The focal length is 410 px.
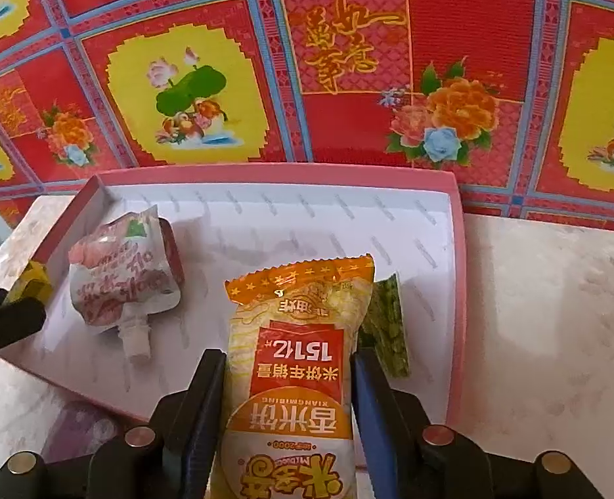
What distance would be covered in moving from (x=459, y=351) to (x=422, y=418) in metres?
0.090

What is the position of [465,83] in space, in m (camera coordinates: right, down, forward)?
(0.086, -0.090, 0.194)

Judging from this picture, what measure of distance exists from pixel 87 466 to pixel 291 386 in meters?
0.056

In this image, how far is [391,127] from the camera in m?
0.229

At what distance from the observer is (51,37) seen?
8.53 inches

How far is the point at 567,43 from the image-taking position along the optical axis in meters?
0.154

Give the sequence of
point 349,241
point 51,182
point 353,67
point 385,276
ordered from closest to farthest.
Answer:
1. point 353,67
2. point 385,276
3. point 349,241
4. point 51,182

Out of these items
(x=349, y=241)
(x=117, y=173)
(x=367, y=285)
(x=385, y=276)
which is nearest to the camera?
(x=367, y=285)

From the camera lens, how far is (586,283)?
199 mm

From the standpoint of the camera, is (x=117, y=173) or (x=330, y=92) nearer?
(x=330, y=92)

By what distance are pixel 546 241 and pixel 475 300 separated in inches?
2.76

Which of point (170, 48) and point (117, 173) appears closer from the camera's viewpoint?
point (170, 48)

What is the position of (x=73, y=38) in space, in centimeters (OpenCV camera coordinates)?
(-15.9, -14.7, 21.7)

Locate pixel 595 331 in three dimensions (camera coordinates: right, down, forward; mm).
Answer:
(160, 45, 179)

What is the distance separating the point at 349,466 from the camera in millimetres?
91

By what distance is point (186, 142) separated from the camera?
27.5 cm

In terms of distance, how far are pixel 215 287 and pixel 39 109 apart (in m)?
0.221

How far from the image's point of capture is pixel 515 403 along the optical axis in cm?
16.7

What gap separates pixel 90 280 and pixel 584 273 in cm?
30.4

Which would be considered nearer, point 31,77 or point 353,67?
point 353,67

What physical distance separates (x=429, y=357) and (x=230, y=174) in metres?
0.179

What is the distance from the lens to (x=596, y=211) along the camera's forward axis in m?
0.225

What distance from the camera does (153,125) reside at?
26.8 cm
